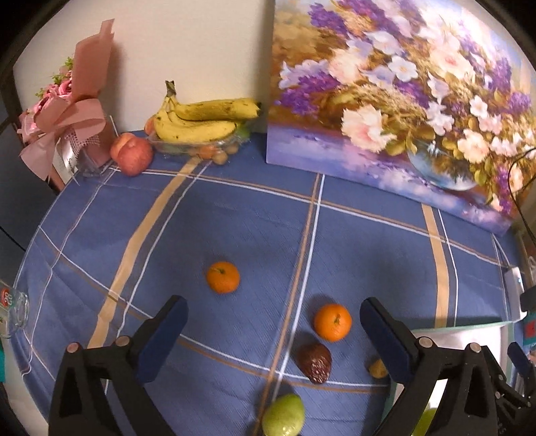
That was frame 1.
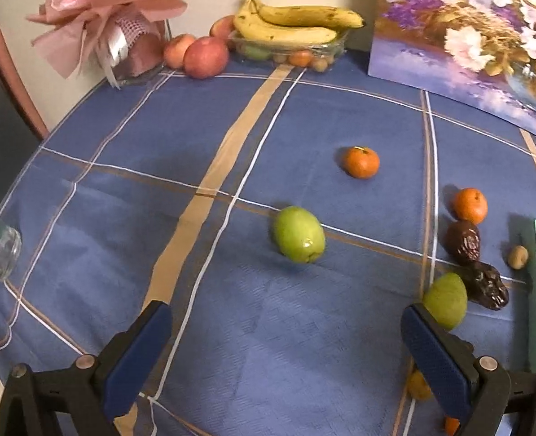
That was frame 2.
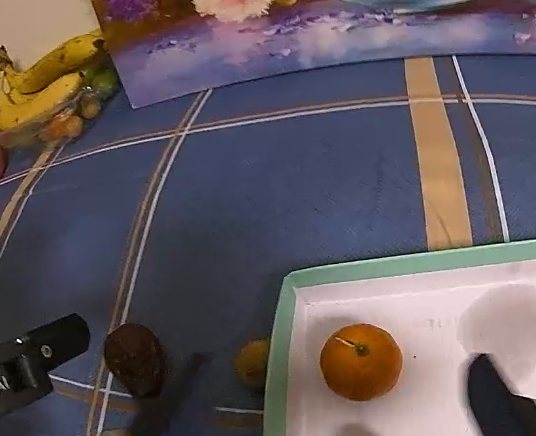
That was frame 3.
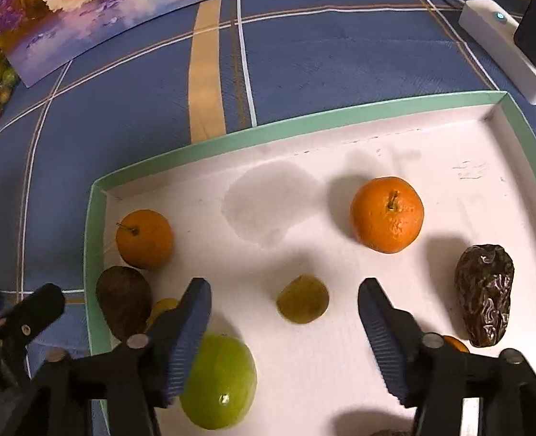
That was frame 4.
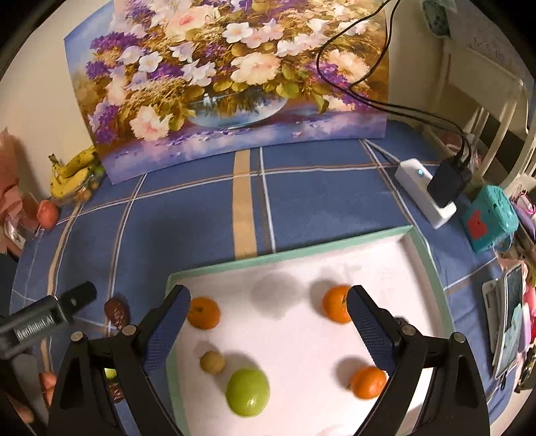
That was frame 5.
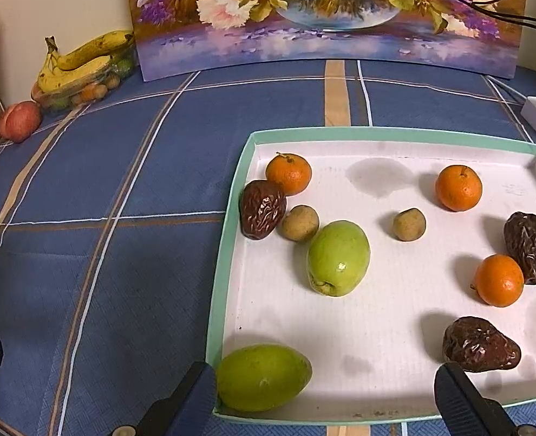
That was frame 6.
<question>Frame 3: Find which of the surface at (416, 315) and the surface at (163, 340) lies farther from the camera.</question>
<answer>the surface at (163, 340)</answer>
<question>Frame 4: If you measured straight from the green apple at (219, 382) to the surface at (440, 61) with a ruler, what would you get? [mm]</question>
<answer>267 mm</answer>
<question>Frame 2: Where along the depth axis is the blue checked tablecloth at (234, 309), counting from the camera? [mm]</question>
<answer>215 mm</answer>
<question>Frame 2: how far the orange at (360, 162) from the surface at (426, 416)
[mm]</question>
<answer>241 mm</answer>
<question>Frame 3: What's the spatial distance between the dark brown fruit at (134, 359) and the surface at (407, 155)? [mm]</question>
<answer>206 mm</answer>
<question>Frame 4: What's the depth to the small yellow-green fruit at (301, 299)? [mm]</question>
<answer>143 mm</answer>
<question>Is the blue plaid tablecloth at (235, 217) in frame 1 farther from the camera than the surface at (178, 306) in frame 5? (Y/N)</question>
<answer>Y</answer>
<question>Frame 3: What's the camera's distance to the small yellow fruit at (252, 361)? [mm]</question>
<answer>182 mm</answer>
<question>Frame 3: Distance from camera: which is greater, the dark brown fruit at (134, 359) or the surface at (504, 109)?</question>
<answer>the surface at (504, 109)</answer>
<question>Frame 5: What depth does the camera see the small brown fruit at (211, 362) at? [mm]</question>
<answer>157 mm</answer>
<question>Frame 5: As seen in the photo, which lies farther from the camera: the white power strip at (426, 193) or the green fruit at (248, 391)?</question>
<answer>the white power strip</answer>
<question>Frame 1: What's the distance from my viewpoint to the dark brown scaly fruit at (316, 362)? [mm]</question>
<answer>152 mm</answer>
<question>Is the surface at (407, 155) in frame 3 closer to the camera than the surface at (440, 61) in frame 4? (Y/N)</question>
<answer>N</answer>
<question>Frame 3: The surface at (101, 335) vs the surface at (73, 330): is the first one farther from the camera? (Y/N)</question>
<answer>Y</answer>
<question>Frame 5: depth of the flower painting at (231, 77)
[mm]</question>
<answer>252 mm</answer>
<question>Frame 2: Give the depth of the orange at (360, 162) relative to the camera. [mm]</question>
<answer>256 mm</answer>
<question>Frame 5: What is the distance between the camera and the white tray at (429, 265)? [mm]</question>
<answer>178 mm</answer>
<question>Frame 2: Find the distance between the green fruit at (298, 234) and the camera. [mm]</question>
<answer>211 mm</answer>
